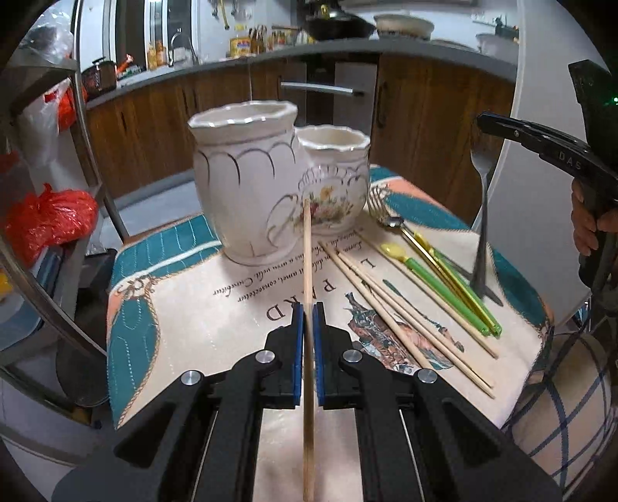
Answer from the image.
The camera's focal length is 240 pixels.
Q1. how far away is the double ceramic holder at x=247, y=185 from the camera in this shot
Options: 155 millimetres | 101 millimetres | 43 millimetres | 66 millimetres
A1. 155 millimetres

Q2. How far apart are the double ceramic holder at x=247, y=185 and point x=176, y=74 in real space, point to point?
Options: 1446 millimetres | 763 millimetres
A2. 1446 millimetres

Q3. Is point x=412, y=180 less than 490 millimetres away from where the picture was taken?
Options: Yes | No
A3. No

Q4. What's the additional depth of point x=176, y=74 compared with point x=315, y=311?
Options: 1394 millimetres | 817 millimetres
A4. 817 millimetres

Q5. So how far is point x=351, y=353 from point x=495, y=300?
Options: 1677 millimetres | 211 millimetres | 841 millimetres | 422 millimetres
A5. 211 millimetres

